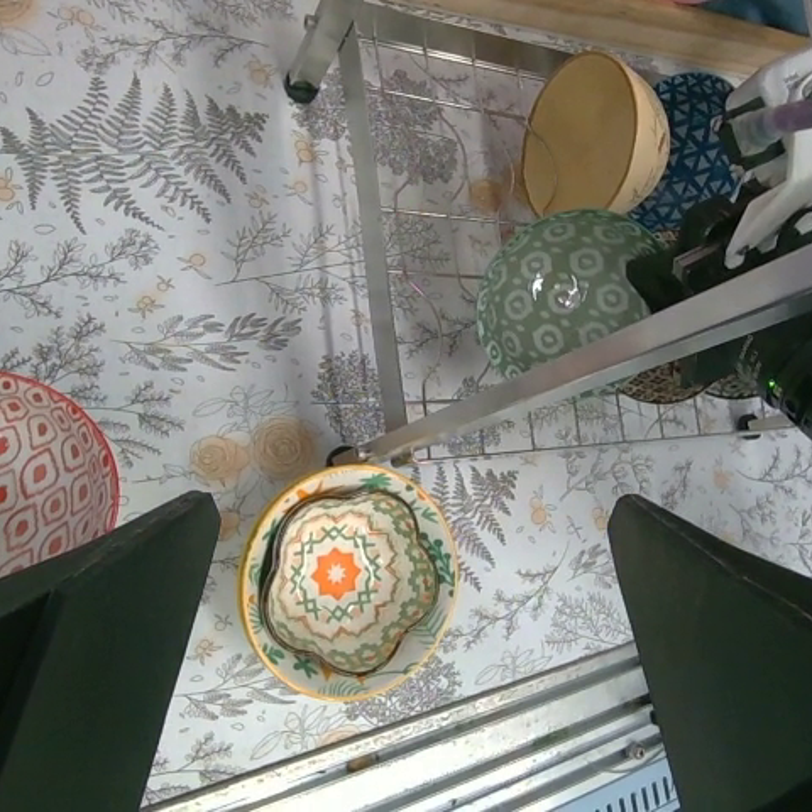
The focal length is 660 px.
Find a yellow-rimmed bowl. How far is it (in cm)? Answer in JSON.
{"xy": [300, 672], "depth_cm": 33.5}
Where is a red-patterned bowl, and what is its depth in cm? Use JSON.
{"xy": [0, 474], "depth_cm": 33.4}
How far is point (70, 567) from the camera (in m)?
0.09
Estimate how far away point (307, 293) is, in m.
0.43
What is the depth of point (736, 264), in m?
0.28
